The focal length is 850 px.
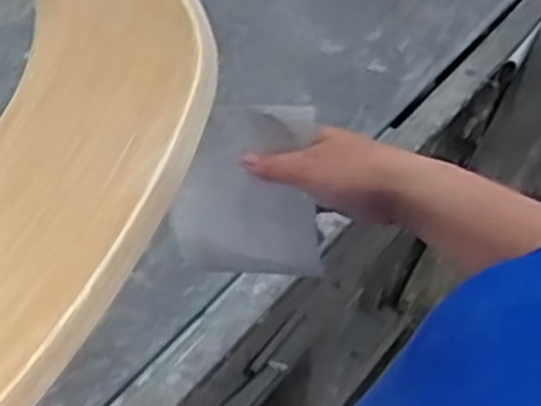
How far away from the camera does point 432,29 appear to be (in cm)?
130.1

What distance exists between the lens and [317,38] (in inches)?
50.28

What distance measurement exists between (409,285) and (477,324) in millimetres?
1157

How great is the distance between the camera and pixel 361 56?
1.250 metres

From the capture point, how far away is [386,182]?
0.546 meters

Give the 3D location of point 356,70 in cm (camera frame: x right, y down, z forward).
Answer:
(12.2, -18.9, 123.6)

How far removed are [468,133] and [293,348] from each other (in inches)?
18.20

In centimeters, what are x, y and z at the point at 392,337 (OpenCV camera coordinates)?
(21.9, 24.2, 155.6)

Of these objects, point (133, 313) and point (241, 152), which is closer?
point (241, 152)

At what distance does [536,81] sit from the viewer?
4.455ft

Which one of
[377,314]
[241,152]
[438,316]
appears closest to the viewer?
[438,316]

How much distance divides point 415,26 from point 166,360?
0.669 m

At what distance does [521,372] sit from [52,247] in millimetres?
169

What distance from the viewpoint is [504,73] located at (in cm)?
130.7

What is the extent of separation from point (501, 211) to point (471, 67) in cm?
75.1

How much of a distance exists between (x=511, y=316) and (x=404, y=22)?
3.343ft

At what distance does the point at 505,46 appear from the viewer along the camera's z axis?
1.305 meters

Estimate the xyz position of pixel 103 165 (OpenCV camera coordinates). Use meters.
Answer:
(-0.059, -0.013, 0.297)

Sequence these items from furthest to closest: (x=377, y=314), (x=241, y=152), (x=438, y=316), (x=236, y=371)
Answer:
1. (x=377, y=314)
2. (x=236, y=371)
3. (x=241, y=152)
4. (x=438, y=316)

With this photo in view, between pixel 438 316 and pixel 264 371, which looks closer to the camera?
pixel 438 316

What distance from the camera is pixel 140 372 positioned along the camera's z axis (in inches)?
35.27

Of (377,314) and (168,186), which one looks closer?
(168,186)

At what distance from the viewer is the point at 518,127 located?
141.1 cm
